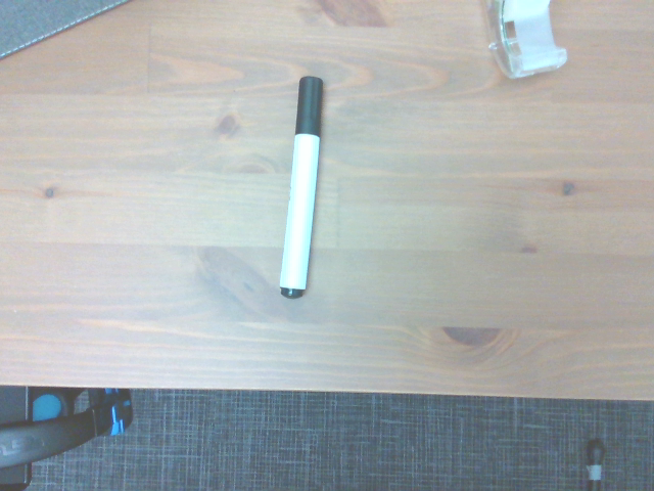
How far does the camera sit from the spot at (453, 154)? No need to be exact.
0.38 m
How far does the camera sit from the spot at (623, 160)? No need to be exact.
0.38 m
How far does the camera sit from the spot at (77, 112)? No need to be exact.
0.38 m
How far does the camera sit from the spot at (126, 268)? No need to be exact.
0.38 m
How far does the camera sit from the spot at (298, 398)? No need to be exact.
0.97 m
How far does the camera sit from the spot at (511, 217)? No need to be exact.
0.38 m
